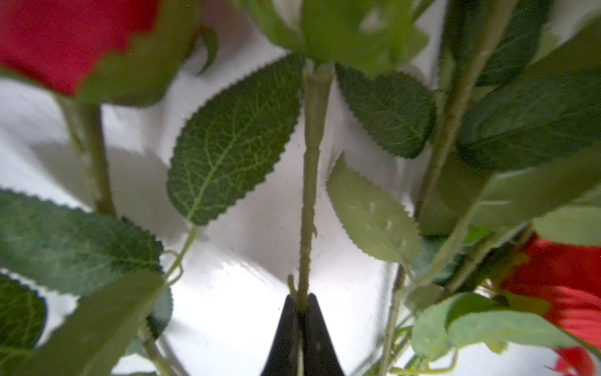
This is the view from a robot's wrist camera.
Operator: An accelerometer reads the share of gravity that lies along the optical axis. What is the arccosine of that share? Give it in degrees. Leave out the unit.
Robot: 27
